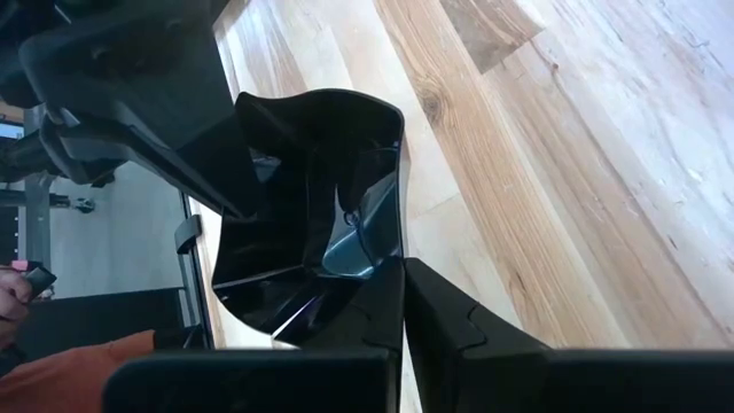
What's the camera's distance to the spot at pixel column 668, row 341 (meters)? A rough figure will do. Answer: 0.16 meters
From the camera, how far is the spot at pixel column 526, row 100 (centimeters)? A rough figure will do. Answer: 21 centimeters
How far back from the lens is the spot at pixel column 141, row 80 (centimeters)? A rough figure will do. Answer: 12 centimeters
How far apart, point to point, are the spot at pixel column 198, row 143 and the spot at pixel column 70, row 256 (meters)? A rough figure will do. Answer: 3.87 meters
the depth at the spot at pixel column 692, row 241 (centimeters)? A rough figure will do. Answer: 16 centimeters
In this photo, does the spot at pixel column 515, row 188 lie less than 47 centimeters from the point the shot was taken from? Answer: Yes
